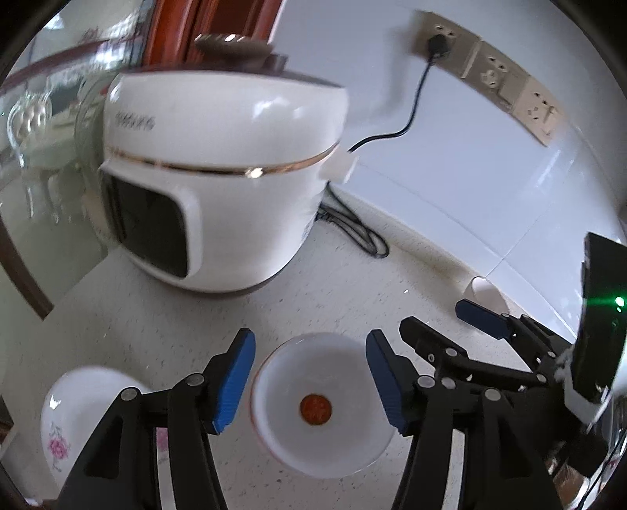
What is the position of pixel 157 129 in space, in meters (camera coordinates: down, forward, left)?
(-0.086, 0.108, 0.094)

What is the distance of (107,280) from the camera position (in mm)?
207

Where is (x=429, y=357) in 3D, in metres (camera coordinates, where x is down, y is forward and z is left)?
(0.056, 0.133, -0.076)

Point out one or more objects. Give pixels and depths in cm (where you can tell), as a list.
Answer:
- floral plate (78,411)
- white rice cooker (220,188): 14.0 cm
- red-rimmed bowl (321,408)

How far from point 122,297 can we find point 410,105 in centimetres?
43.4

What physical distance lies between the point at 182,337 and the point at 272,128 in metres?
0.201

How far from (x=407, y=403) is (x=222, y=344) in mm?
194

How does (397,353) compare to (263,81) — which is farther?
(397,353)

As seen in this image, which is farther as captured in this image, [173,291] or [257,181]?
[173,291]

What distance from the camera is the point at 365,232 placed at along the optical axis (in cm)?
38.1

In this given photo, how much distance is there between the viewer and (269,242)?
0.200 m

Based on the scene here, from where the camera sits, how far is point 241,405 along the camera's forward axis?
0.190 meters

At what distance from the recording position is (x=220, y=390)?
0.237ft

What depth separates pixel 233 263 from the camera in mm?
195

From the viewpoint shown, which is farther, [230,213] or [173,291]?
[173,291]

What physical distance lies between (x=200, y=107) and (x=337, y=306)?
24.7cm

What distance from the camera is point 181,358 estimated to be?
195 millimetres

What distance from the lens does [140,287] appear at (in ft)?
0.722
